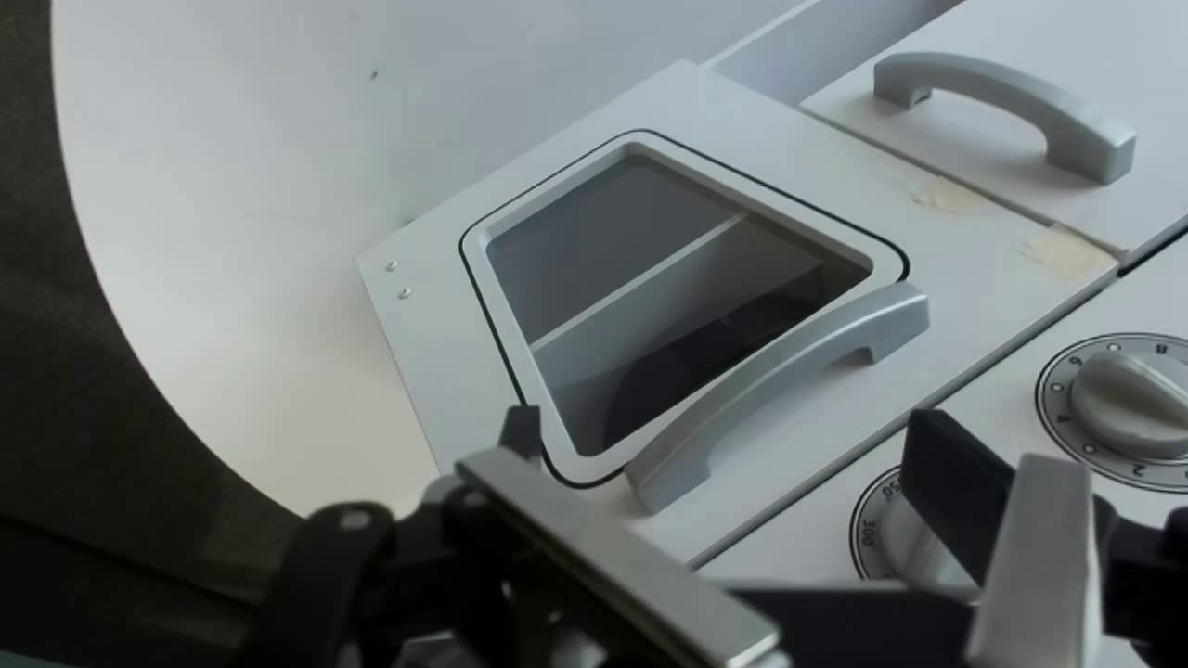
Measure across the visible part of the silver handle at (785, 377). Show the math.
Real size ≈ 12.2 cm
Edges: (631, 484), (916, 288)
Size in pixels = √((916 - 631)² + (484 - 288)²) = 346 px
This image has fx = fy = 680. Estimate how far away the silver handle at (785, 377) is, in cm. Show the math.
Distance from the camera = focal length · real size / size in pixels = 680 · 12.2 / 346 = 24.0 cm
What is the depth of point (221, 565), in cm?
155.4
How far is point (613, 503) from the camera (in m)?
0.249
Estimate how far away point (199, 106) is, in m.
0.451
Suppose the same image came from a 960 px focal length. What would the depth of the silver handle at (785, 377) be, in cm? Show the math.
Distance from the camera = focal length · real size / size in pixels = 960 · 12.2 / 346 = 33.8 cm
